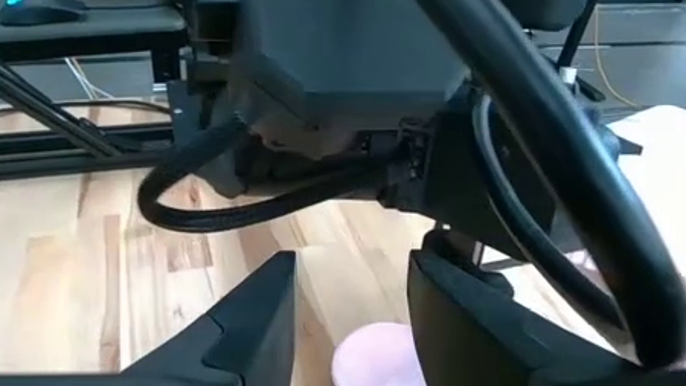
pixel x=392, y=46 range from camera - 12.0 centimeters
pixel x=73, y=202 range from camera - 53.3 centimeters
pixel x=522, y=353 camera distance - 6.5 centimeters
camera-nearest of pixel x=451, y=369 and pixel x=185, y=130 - pixel x=451, y=369
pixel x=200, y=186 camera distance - 58.4 centimeters
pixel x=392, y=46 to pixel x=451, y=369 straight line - 7.5 centimeters
